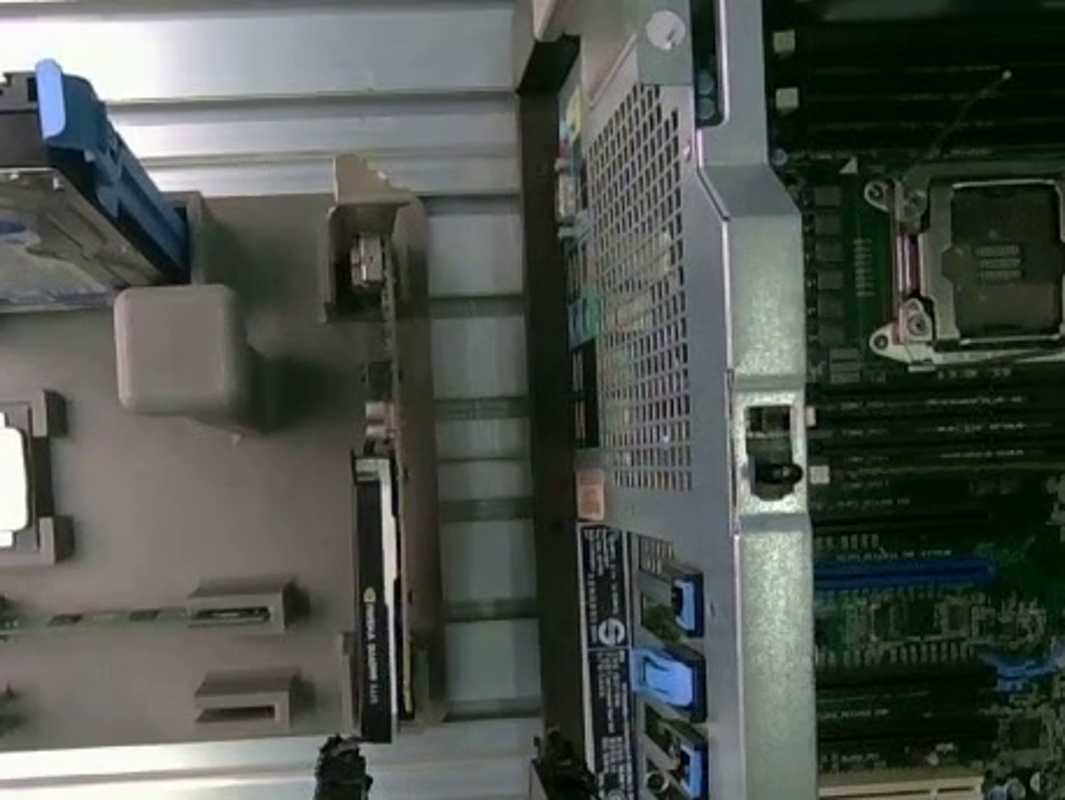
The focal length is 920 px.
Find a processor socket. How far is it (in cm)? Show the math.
Pixel: (1003, 248)
Opposite edges: (994, 163), (1003, 361)
Apparent size = √((1003 − 994)² + (361 − 163)²) = 198 px
Physical size ≈ 7.4 cm
Distance = focal length × physical size / apparent size = 920 × 7.4 / 198 = 34.4 cm
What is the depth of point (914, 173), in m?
0.34
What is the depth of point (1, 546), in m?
0.34
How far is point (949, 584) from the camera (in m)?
0.35
